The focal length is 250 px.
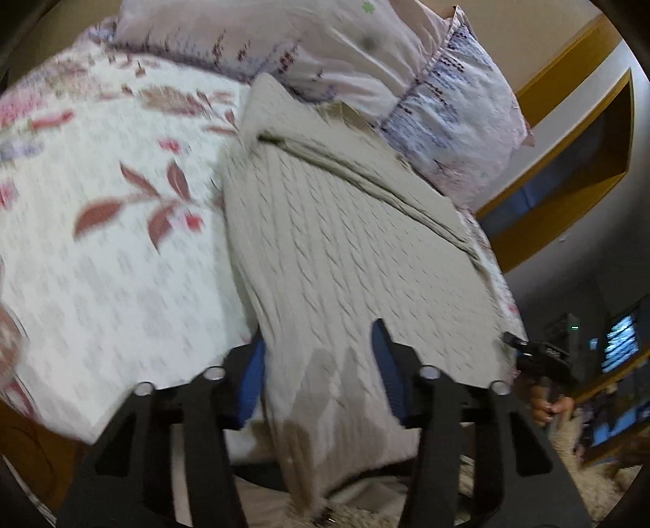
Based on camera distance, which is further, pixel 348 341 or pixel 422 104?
pixel 422 104

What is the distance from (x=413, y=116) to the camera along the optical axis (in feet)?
1.400

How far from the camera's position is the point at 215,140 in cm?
17.9

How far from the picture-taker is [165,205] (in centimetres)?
12.2

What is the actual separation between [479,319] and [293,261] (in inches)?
11.45

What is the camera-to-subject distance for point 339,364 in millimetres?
132

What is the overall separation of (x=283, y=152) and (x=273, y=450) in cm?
22.9

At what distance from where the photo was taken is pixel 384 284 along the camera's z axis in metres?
0.197

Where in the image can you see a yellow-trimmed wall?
(569, 163)

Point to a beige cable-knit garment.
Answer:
(333,228)

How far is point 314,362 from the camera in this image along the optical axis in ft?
0.403

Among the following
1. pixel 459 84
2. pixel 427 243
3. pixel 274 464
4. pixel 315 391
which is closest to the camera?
pixel 274 464

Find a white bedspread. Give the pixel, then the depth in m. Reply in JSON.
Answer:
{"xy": [122, 264], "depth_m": 0.092}

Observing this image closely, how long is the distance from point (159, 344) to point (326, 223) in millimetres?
145

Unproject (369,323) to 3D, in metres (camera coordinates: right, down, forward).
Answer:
(0.031, 0.039, 0.163)

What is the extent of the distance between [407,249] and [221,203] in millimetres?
193

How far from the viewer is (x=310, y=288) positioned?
0.149m

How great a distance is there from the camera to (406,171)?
456 millimetres

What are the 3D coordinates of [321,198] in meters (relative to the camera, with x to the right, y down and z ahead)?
(-0.001, -0.057, 0.208)

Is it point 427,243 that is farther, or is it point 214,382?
point 427,243
